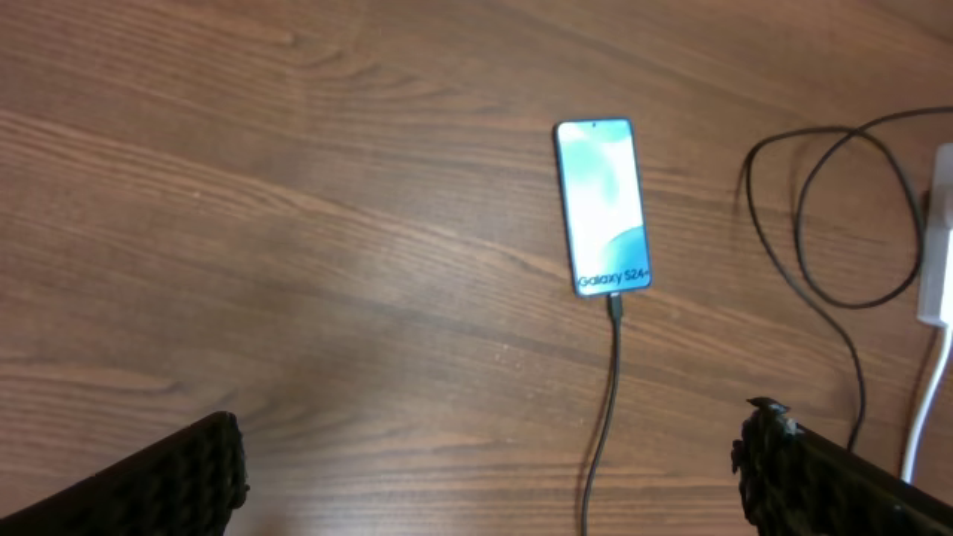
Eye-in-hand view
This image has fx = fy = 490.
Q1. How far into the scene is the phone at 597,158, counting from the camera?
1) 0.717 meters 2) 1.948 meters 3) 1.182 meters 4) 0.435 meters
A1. 4

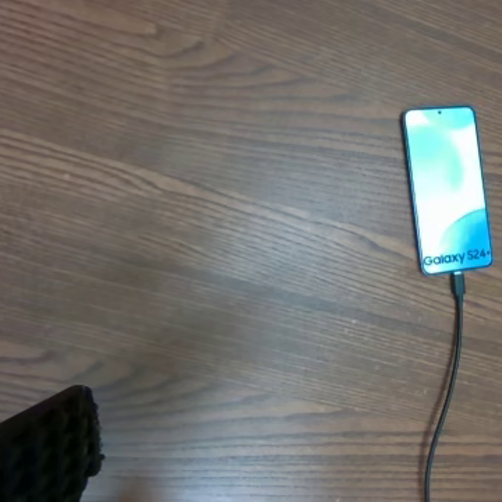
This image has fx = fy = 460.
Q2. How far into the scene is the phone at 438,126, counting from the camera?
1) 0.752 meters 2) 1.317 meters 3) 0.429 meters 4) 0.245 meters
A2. 3

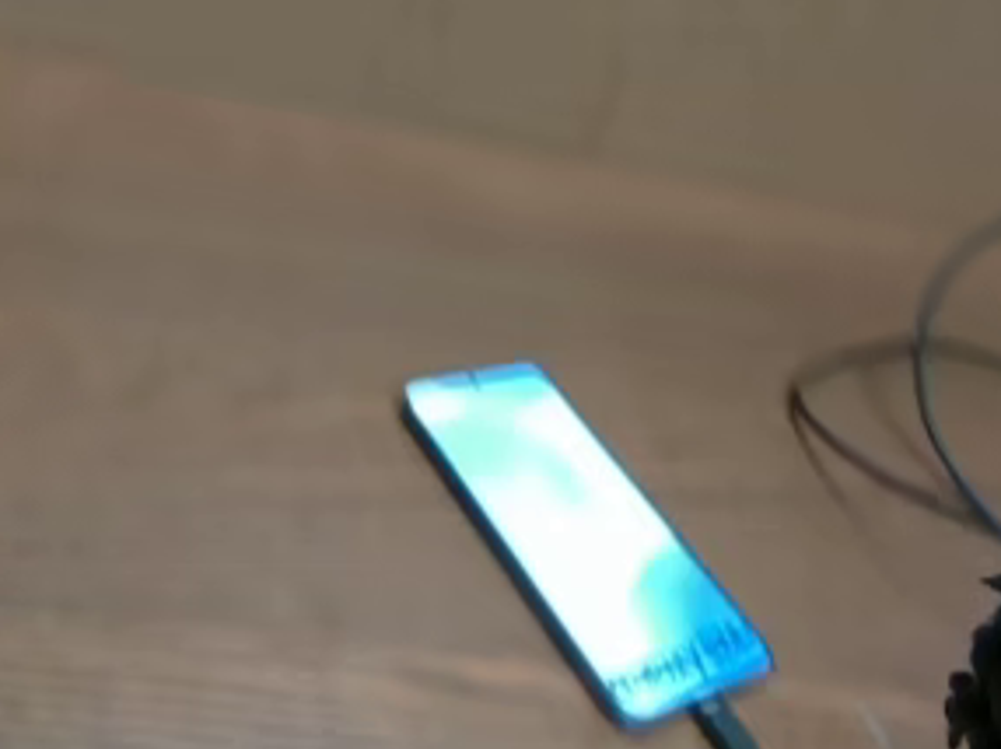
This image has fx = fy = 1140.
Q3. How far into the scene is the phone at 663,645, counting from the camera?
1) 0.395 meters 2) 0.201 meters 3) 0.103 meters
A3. 1

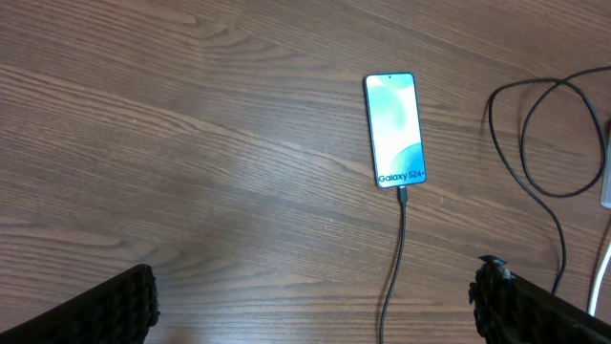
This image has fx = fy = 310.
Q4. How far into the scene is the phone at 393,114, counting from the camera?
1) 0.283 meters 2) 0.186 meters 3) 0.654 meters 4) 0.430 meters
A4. 4

